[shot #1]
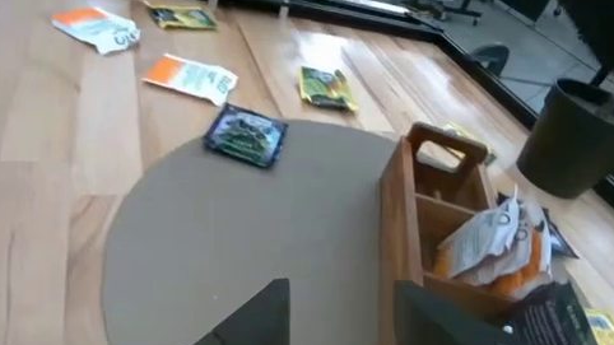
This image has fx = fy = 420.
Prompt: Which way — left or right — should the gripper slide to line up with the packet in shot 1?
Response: left

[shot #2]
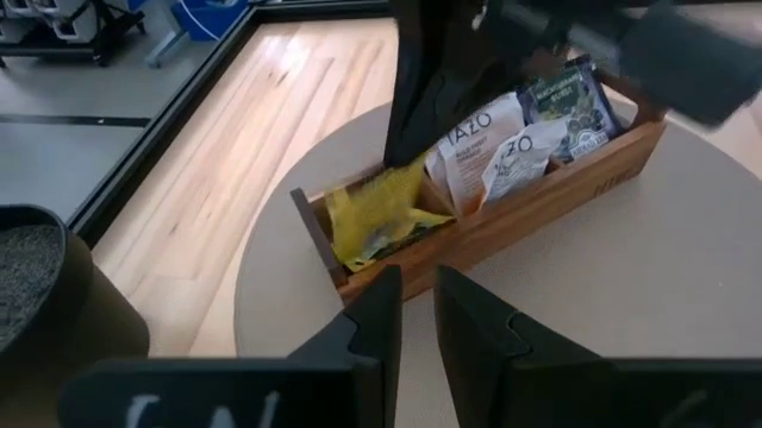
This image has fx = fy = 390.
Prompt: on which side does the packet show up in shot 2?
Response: right

